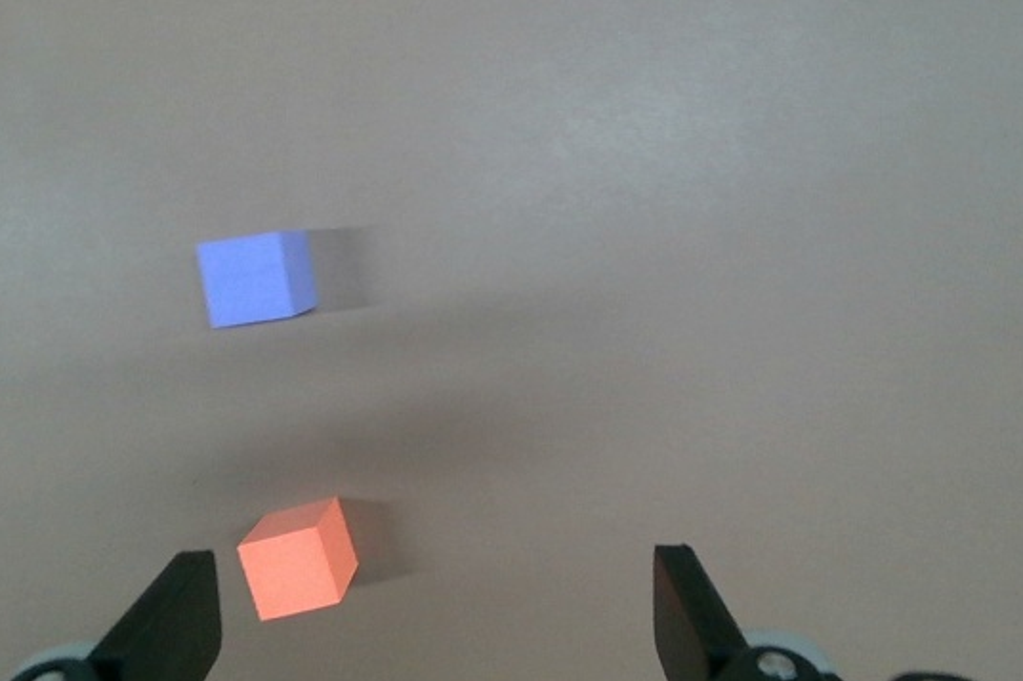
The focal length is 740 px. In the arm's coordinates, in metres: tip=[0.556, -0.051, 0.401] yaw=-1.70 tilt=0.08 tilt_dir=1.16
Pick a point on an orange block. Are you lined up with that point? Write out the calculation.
Orange block: pixel (296, 556)
Spot straight below the gripper: (507, 320)
Error right in the image ≈ -0.152 m
Error up in the image ≈ -0.163 m
Image right, in the arm's axes = (cos(yaw), sin(yaw)) = (cos(-1.70), sin(-1.70)) = (-0.129, -0.992)
Image up, in the arm's axes = (-sin(yaw), cos(yaw)) = (0.992, -0.129)
Move = error right · image right + error up · image up = -0.152 · (-0.129, -0.992) + (-0.163) · (0.992, -0.129) = (-0.142, 0.172) m
New position = tip + move = (0.556, -0.051) + (-0.142, 0.172) = (0.414, 0.121) m
Length of the move = √((-0.142)² + 0.172²) = 0.223 m
Lined up (within 0.02 m)? 0.223 ≥ 0.02, so no
